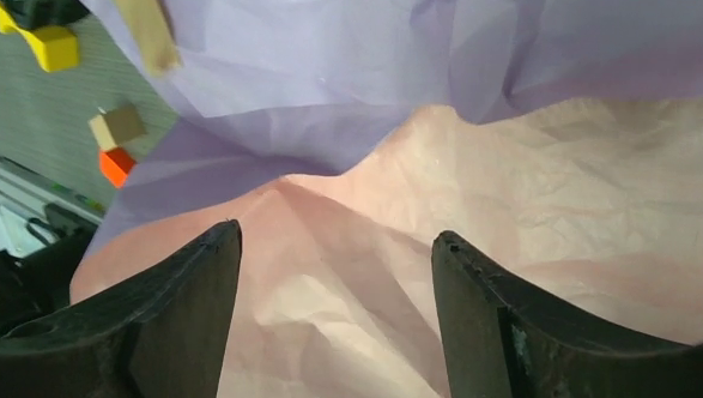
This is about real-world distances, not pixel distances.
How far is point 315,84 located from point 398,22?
0.156ft

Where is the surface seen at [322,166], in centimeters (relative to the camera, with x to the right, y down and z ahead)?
(-1.3, -1.5, 23.7)

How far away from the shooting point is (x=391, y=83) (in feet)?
0.646

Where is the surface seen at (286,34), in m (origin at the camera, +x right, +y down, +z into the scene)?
(-0.026, -0.066, 0.206)

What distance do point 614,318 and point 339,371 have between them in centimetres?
15.1

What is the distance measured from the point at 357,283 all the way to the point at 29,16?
24.5 centimetres

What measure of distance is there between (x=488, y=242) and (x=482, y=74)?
8.2 cm

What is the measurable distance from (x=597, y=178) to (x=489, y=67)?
5.6 centimetres

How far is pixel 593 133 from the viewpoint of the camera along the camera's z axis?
0.565 ft

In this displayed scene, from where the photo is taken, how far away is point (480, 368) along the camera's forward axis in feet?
0.317

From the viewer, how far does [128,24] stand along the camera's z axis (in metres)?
0.229

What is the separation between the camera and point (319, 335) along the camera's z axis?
0.295 meters

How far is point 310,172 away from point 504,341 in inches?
6.62

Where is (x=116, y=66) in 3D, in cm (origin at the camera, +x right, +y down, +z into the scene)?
(-16.6, -9.3, 35.9)

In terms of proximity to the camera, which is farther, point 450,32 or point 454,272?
point 450,32

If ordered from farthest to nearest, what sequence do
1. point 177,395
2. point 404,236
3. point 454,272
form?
point 404,236
point 454,272
point 177,395

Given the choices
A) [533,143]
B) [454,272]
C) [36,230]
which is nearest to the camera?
[454,272]

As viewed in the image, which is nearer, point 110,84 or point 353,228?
point 353,228

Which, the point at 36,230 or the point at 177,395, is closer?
the point at 177,395

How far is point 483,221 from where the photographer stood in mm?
217

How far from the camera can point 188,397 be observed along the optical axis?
101mm

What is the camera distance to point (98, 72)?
0.379 m

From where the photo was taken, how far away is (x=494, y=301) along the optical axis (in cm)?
9.2
